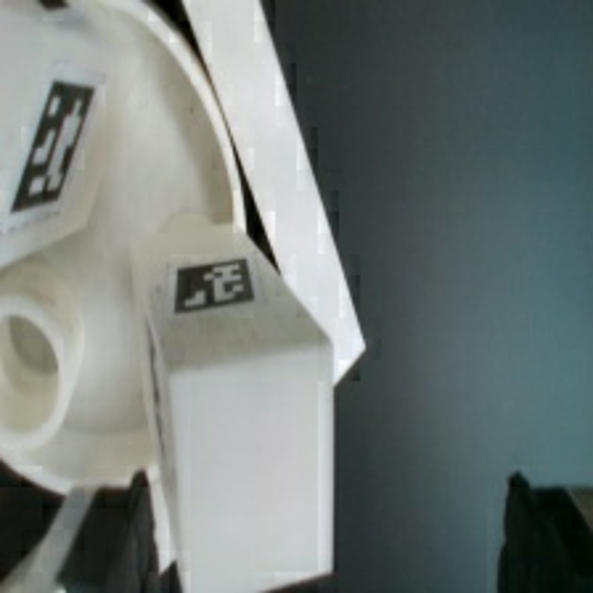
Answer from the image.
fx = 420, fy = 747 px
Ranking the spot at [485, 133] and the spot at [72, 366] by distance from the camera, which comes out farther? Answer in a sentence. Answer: I think the spot at [485, 133].
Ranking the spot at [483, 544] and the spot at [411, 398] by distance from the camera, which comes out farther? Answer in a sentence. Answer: I think the spot at [483, 544].
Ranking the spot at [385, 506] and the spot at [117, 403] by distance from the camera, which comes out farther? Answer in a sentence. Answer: I think the spot at [385, 506].
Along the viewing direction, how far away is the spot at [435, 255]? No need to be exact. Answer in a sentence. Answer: Its depth is about 20 cm.
